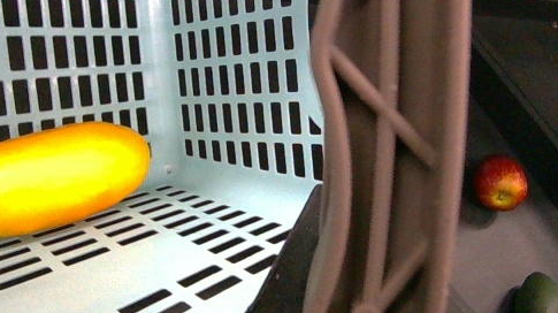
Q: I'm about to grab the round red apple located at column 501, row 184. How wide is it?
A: 7.8 centimetres.
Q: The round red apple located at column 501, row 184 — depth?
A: 69.4 centimetres.
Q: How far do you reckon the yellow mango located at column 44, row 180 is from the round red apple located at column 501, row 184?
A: 63.7 centimetres.
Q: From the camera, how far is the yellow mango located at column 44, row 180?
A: 25.0 centimetres.
